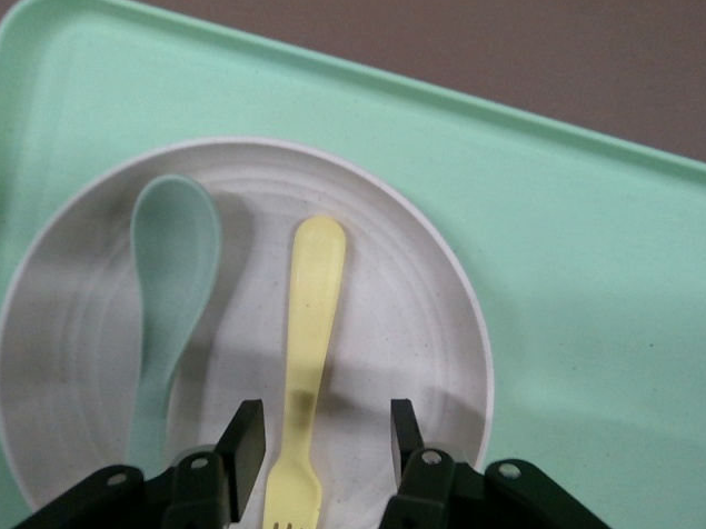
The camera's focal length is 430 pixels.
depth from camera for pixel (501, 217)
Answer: Somewhere near 18.8 centimeters.
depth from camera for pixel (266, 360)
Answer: Somewhere near 19.2 centimeters.
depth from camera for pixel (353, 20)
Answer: Somewhere near 18.8 centimeters.
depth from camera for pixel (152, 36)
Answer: Somewhere near 18.9 centimeters.
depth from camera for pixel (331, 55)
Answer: Somewhere near 18.9 centimeters.
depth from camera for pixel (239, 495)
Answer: Somewhere near 12.6 centimeters.
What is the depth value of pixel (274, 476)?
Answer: The depth is 18.5 centimeters.
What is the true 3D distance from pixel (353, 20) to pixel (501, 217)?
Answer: approx 10.8 centimeters
